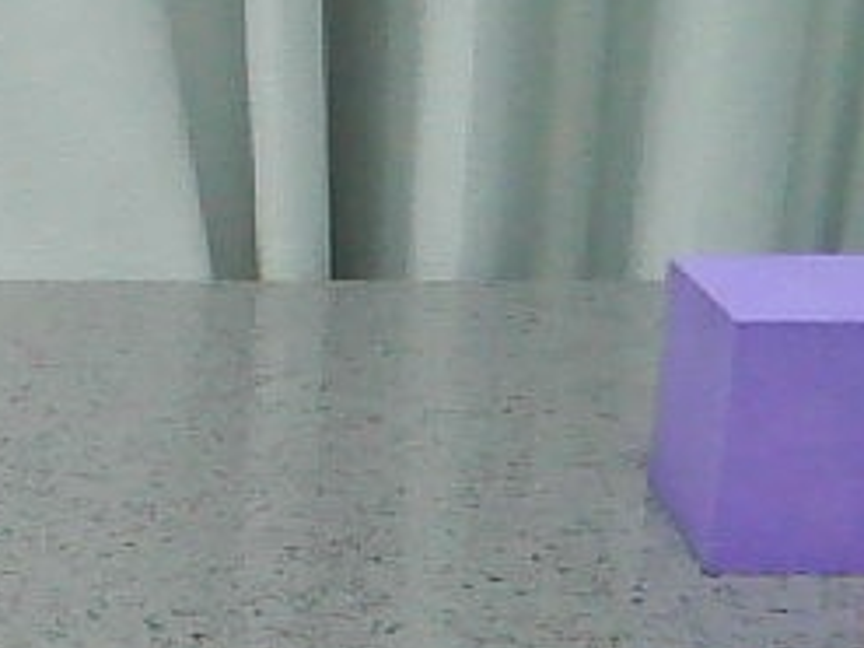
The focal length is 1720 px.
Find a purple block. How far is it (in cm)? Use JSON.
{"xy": [834, 387], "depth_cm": 37.5}
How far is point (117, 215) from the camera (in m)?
0.641
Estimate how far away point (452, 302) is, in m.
0.613
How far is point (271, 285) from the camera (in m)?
0.635
